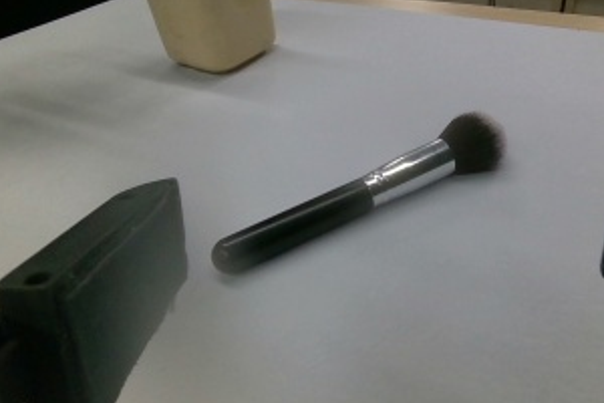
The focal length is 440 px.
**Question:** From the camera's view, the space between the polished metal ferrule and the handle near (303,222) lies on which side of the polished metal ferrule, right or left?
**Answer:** left

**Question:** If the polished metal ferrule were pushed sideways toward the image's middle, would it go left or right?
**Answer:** left

